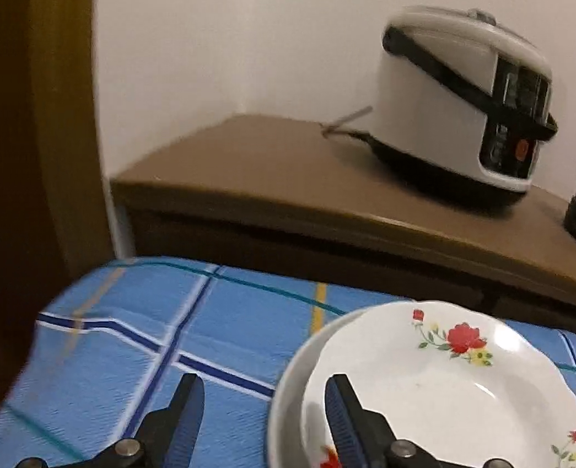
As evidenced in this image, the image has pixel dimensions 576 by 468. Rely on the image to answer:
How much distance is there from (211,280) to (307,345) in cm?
8.9

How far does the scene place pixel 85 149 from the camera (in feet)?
0.77

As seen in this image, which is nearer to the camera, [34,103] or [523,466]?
[523,466]

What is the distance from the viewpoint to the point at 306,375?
6.36 inches

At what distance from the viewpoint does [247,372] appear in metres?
0.17

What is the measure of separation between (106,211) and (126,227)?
0.143 feet

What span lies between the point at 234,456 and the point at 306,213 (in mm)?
190

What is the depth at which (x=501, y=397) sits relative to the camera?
0.16 meters

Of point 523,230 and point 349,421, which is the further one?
point 523,230

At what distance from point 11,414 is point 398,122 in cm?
39.5

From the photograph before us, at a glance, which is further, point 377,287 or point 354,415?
point 377,287

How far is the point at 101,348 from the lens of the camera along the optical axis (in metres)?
0.17

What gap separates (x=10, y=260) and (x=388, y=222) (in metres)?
0.35

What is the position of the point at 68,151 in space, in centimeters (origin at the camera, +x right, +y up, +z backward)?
(-16.6, 7.1, -21.7)

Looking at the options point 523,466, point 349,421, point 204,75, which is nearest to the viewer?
point 349,421

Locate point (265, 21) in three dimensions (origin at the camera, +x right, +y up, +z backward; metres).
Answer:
(-0.032, 0.405, -0.547)

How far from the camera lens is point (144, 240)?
1.069 ft

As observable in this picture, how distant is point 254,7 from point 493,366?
65.0 cm

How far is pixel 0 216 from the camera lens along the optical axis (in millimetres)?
228

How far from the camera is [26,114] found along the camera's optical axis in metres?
0.18

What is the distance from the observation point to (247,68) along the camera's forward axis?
0.59m

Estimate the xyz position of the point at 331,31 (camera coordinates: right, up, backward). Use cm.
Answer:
(8.5, 37.5, -53.9)

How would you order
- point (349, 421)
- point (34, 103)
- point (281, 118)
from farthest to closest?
point (281, 118) > point (34, 103) > point (349, 421)
